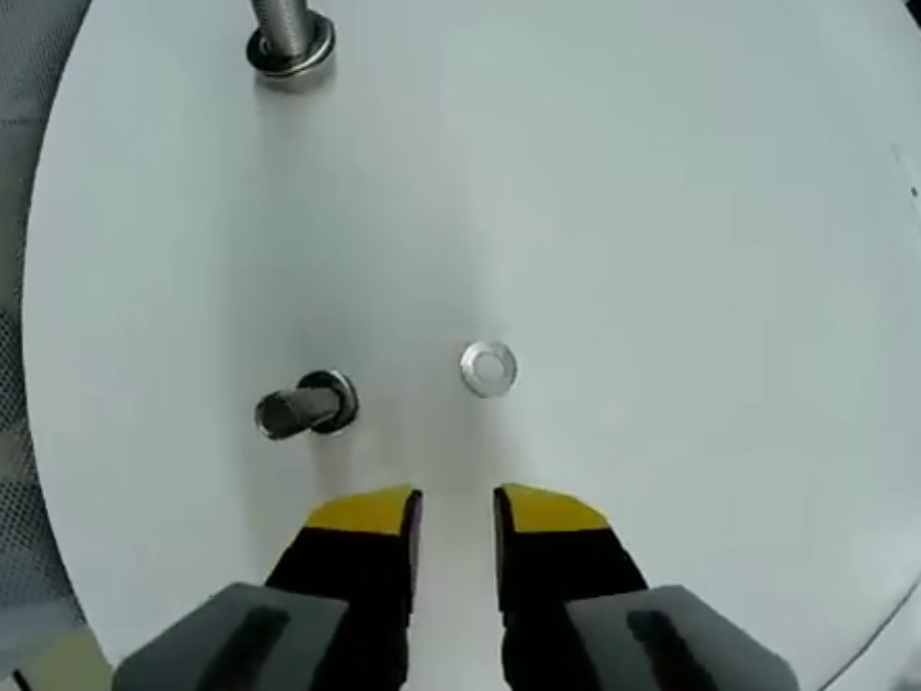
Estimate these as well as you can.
(1) Is this statement true or false: the washer at pixel (488, 368) is not to the left of the taller threaded stud at pixel (283, 5)?
Solution: true
(2) Suppose a half-photo thumbnail must exclude the taller threaded stud at pixel (283, 5). Which half, left or right, should it show?
Solution: right
